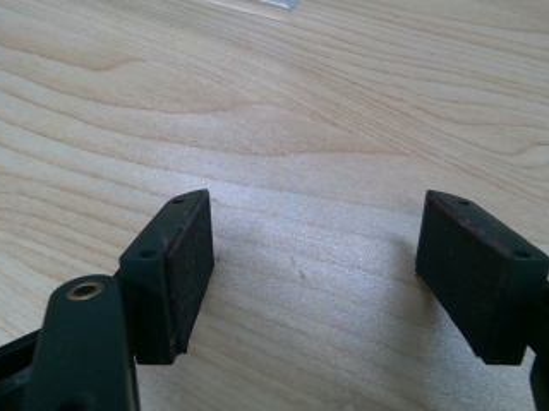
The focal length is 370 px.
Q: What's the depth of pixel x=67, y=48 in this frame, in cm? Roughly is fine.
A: 15 centimetres
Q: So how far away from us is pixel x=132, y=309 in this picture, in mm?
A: 65 millimetres
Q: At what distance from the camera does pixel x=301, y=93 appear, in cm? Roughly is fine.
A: 14 centimetres
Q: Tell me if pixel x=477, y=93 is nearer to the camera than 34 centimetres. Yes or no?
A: Yes
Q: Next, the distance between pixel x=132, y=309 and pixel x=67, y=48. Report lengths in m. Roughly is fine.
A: 0.14 metres
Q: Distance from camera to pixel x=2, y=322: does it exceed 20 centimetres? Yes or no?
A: No
